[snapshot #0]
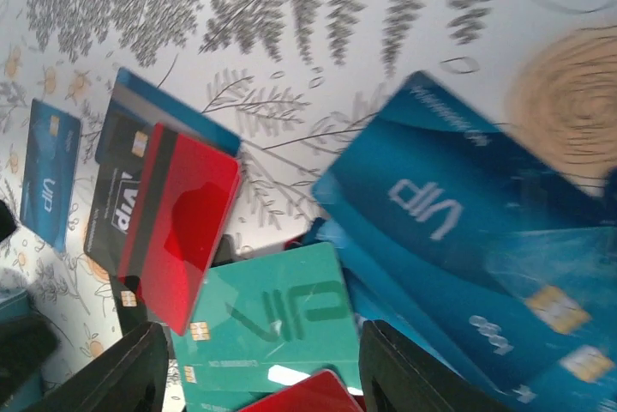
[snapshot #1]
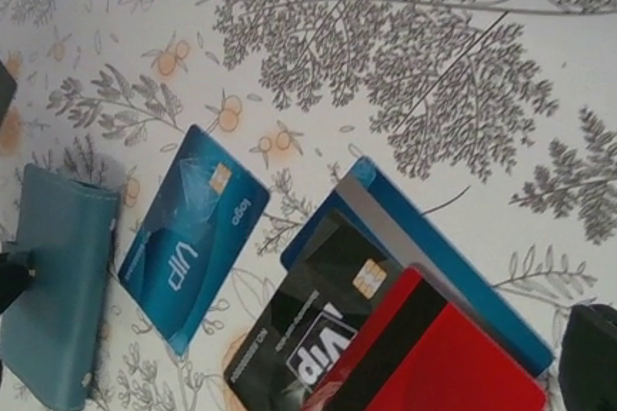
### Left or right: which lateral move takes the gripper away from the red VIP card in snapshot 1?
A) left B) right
A)

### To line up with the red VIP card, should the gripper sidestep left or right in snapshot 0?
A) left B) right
A)

